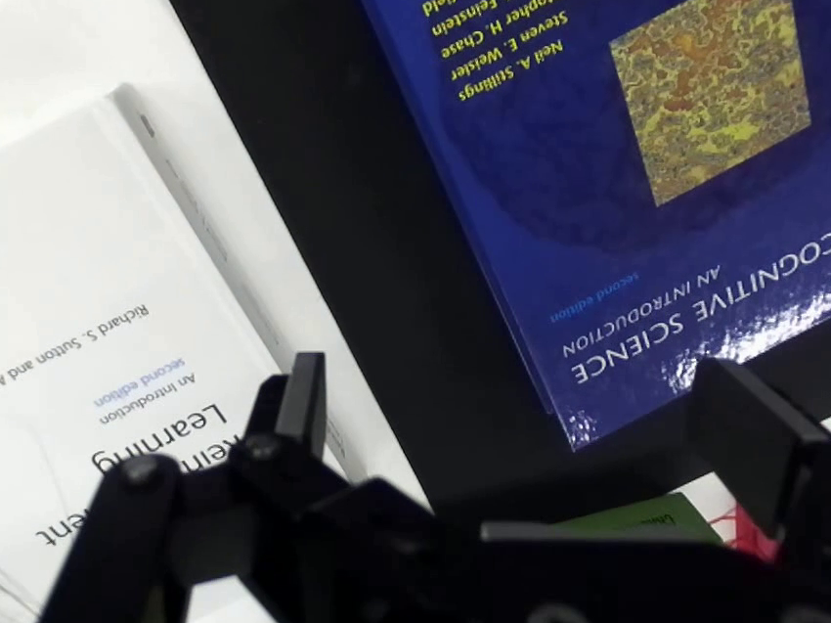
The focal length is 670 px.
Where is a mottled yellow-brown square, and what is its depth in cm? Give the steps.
Position in the image: (716, 82)
Edge pixels: (631, 123), (797, 37)
Apparent span = sqrt((797 - 631)^2 + (123 - 37)^2) = 187 px
Physical span ≈ 7.4 cm
Depth = focal length * physical span / apparent span = 670 * 7.4 / 187 = 26.5 cm
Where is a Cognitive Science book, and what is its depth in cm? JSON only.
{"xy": [589, 174], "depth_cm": 27.4}
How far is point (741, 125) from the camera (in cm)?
27.8
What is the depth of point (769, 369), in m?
0.383
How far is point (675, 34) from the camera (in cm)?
25.7
